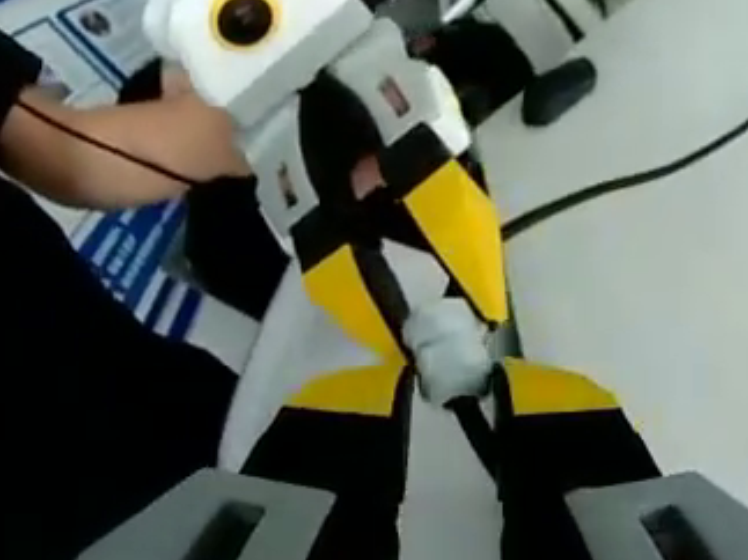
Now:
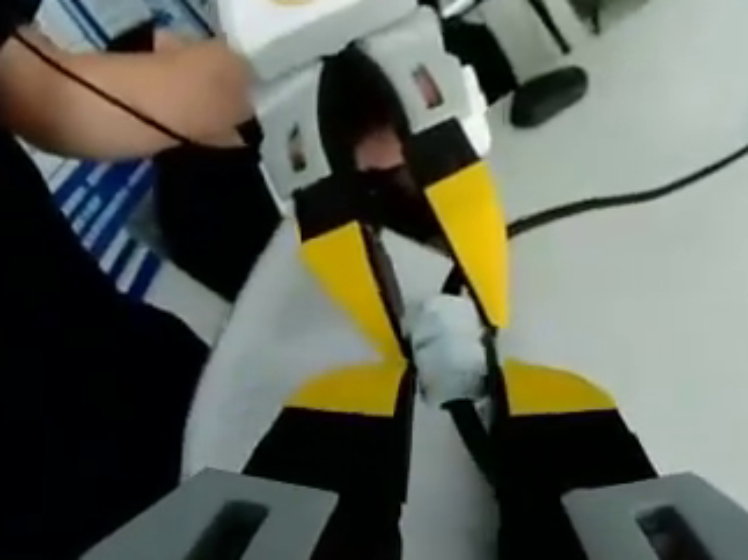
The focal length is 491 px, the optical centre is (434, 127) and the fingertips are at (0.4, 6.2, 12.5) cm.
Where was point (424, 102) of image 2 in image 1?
[394, 113]
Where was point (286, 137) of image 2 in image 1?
[276, 177]
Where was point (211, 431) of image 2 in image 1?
[241, 453]
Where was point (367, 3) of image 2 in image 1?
[321, 34]
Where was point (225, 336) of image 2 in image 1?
[253, 361]
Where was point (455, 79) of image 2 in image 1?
[420, 85]
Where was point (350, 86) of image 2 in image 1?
[327, 113]
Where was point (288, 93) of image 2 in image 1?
[271, 133]
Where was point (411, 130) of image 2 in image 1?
[384, 142]
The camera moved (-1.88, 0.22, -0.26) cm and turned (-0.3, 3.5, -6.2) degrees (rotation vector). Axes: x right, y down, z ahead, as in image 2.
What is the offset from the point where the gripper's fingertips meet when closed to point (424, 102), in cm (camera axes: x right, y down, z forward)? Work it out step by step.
In image 1: (394, 113)
Lens distortion: small
Corrected for the turn = (394, 113) rotated by (0.3, -3.5, 6.2) degrees = (366, 104)
Disparity in x = 366 − 424 = -58 px
Pixels from centre = 366 − 434 = -68 px
Depth = (focal length × move right − pixels from centre × move ahead) ÷ disparity = (491 × (-1.88) − (-68) × (-0.26)) ÷ (-58) = (-923.08 − 17.68) ÷ (-58) = -940.76 ÷ (-58) = 16.2 cm
Right of the camera = (x − centre x) × depth ÷ focal length = (424 − 434) × 16.2 ÷ 491 = -0.3 cm
Down from the camera = (y − centre y) × depth ÷ focal length = (102 − 127) × 16.2 ÷ 491 = -0.8 cm
Offset = (right, down, depth) − fingertips = (-0.3, -0.8, 16.2) − (0.4, 6.2, 12.5) = (-0.7, -7.0, 3.7) cm
Between the fingers? no
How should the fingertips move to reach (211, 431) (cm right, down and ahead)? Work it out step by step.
In image 1: (241, 453)
Lens distortion: too large to triangulate
Depth by eye ≈ 22.4 cm
Right of the camera ≈ -12.9 cm
Down from the camera ≈ 17.8 cm
Offset = (right, down, depth) − fingertips = (-12.9, 17.8, 22.4) − (0.4, 6.2, 12.5) = (-13.3, 11.6, 9.9) cm
Between the fingers? no
